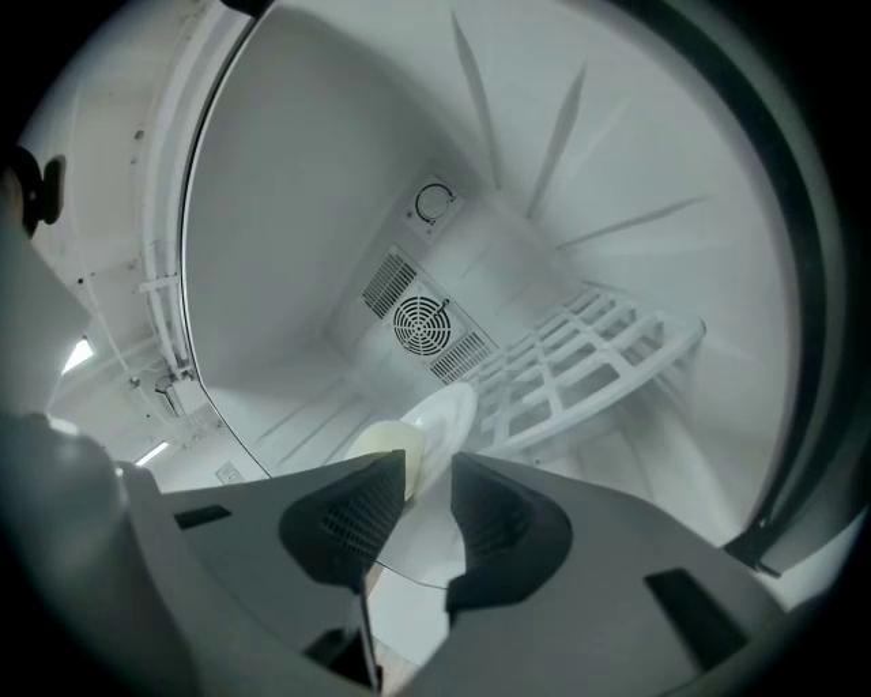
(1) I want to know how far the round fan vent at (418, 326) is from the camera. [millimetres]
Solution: 267mm.
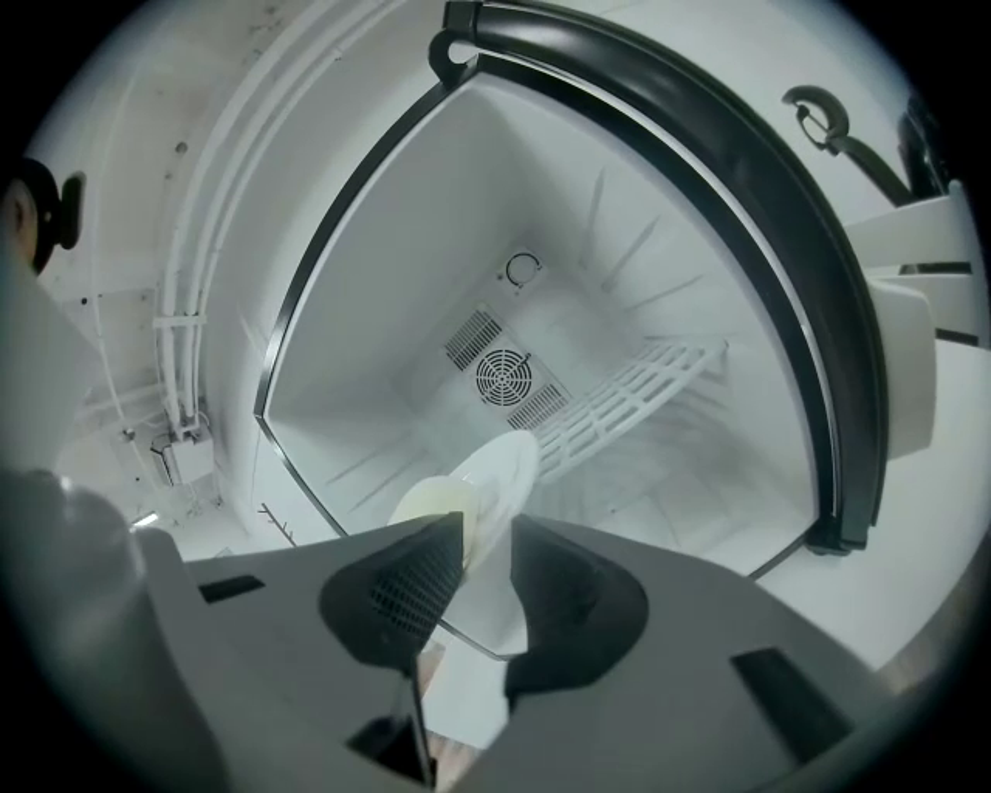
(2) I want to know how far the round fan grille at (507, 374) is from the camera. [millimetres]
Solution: 324mm.
